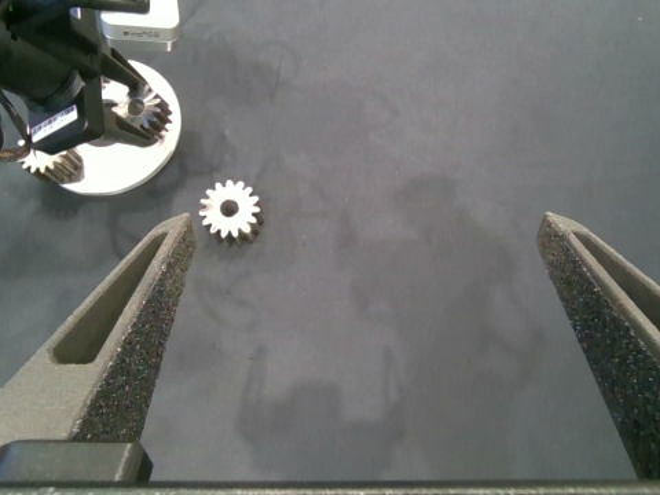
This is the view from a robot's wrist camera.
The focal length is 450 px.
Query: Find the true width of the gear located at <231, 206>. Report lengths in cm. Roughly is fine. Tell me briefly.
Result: About 5 centimetres across.
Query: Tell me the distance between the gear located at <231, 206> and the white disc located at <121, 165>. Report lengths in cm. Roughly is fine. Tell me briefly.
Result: roughly 11 centimetres
